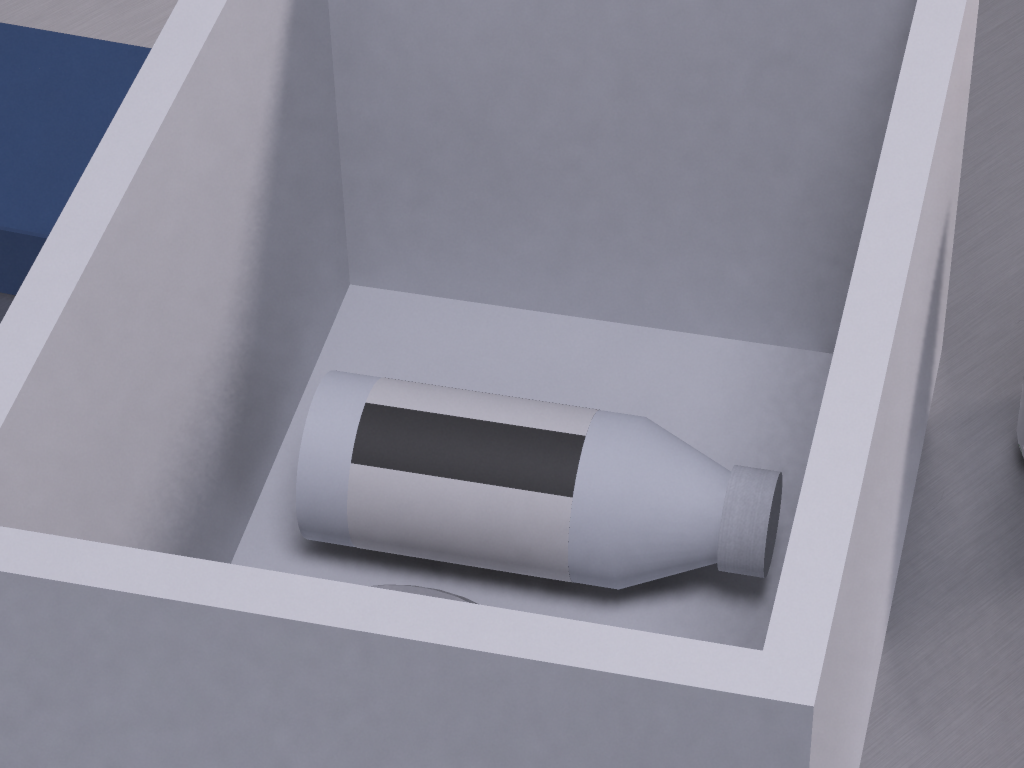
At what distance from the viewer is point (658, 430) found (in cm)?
81.7

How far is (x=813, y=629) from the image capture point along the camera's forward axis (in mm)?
596

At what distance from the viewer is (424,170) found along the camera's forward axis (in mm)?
894

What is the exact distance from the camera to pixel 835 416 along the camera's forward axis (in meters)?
0.642

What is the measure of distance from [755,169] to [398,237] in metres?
0.120

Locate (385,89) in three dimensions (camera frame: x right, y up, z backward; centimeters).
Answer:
(-3.8, 8.8, -87.6)

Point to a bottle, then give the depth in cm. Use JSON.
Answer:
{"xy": [523, 486], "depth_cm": 80.5}

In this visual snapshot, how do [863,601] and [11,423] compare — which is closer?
[11,423]

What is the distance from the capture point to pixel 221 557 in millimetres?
834

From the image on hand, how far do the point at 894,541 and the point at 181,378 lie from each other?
19.8 cm

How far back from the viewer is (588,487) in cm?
80.2

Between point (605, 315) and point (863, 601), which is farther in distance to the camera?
point (605, 315)

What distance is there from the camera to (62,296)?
0.677m

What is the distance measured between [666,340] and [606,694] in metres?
0.328

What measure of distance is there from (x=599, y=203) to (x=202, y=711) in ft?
0.987

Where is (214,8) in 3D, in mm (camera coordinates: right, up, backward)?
(-77, 97, -760)

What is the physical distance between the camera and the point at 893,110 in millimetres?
722

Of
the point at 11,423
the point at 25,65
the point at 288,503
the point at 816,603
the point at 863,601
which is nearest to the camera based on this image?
the point at 816,603
